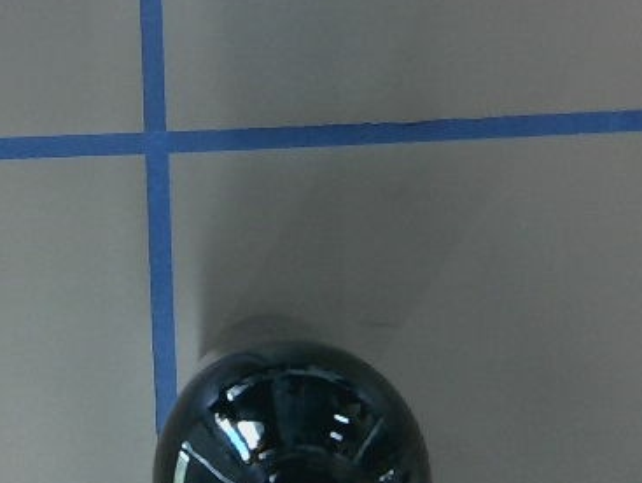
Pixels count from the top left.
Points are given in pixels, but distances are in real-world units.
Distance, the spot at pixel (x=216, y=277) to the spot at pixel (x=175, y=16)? ~4.7 in
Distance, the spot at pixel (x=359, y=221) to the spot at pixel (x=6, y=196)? ~6.2 in
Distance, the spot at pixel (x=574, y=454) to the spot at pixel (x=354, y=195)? ~6.0 in
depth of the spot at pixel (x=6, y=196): ~13.8 in
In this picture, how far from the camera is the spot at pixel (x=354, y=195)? ~14.4 in
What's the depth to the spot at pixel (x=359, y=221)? ~14.4 in
